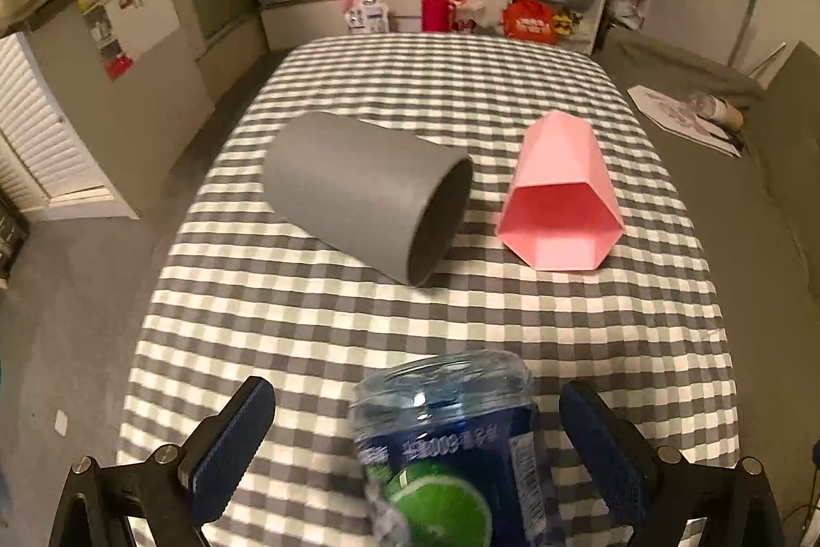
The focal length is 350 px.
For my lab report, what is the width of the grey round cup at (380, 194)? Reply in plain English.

The real width of the grey round cup at (380, 194) is roughly 63mm.

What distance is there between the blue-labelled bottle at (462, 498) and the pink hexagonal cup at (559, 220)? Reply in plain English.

The actual distance between the blue-labelled bottle at (462, 498) and the pink hexagonal cup at (559, 220) is close to 154mm.

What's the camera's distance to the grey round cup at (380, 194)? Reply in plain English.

From the viewpoint of this photo, the grey round cup at (380, 194) is 143mm away.

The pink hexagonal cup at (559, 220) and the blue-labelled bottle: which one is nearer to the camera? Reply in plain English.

Out of the pink hexagonal cup at (559, 220) and the blue-labelled bottle, closest to the camera is the blue-labelled bottle.

